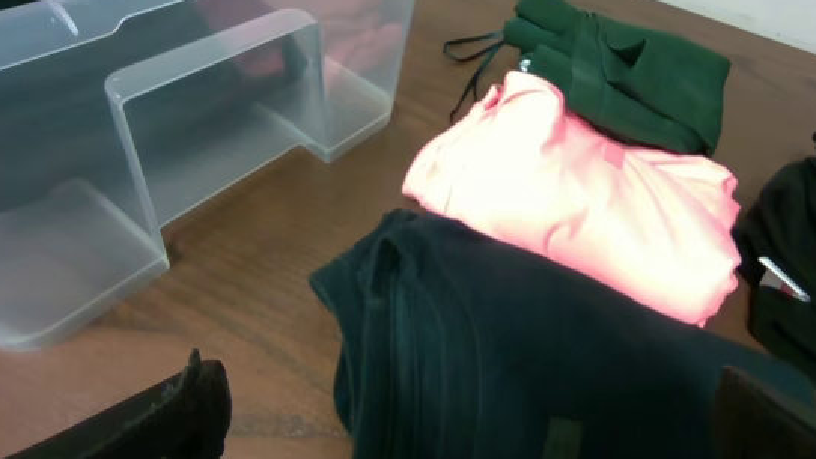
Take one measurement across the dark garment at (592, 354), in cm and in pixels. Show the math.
Actual size ≈ 17.1 cm
Endpoints: (342, 354), (762, 354)
Size in the image = 762 - 342 = 420 px
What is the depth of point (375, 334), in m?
0.183
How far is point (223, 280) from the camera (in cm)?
23.2
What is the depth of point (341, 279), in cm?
19.9
